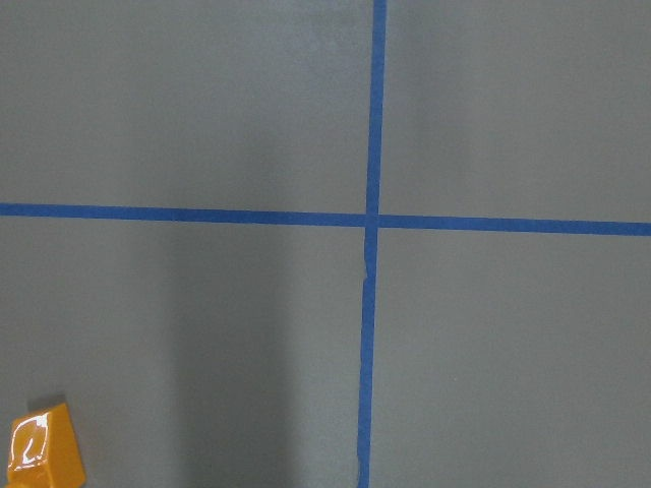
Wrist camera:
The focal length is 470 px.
I'd like the distance from the camera to the spot at pixel x=223, y=283. (in centimetres)
36.4 cm
what is distance of the spot at pixel x=496, y=59 to the camera
(in centimetres)
36.0 cm
In this picture, how far from the camera is the spot at pixel x=352, y=417 in centimetres?
36.1 cm
How far is it from the spot at pixel x=496, y=59 over to the spot at pixel x=268, y=432 in centimetres?
33.6 cm
Estimate the true distance between the spot at pixel x=223, y=283 and the spot at pixel x=33, y=290. (in centimetres)
15.0 cm
Could you estimate how far the spot at pixel x=143, y=417 is from the camera in centimetres?
36.5 cm
